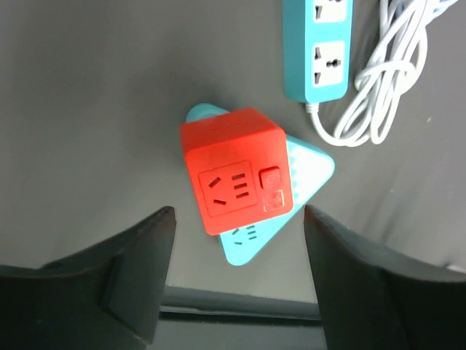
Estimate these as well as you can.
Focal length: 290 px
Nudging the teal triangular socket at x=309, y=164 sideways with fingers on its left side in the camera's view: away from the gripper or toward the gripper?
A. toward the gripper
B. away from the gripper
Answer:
B. away from the gripper
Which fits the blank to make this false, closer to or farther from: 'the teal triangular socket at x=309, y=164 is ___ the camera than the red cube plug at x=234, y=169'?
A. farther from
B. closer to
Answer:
B. closer to
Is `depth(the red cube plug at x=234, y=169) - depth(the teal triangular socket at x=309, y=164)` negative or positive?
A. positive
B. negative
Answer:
B. negative
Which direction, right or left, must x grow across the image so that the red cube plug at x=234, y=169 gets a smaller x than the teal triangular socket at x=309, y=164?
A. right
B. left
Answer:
A. right
